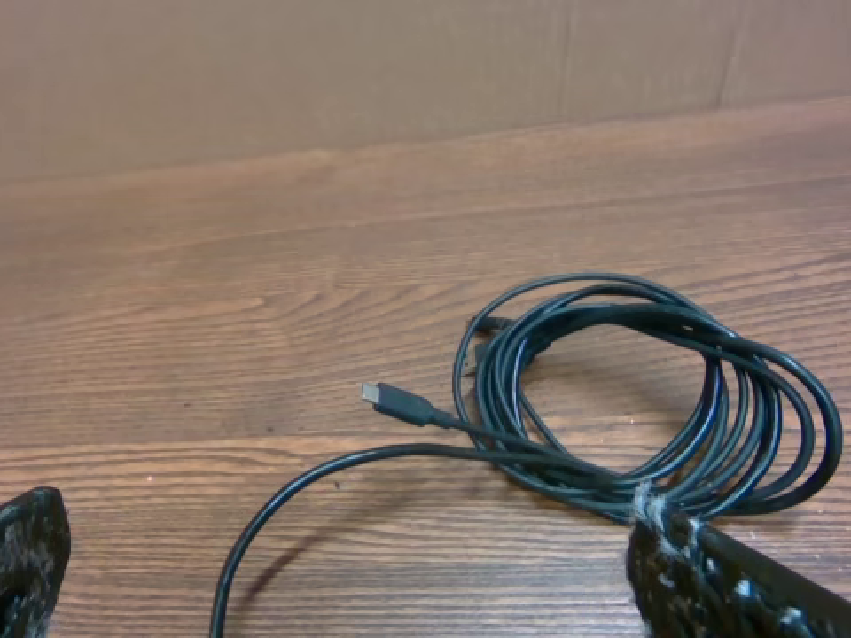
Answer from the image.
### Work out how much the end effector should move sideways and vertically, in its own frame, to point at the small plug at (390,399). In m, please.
0.014 metres right, 0.055 metres down

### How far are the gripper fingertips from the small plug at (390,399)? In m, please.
0.131 metres

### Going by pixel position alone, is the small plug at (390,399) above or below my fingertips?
above

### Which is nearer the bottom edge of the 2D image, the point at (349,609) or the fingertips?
the point at (349,609)

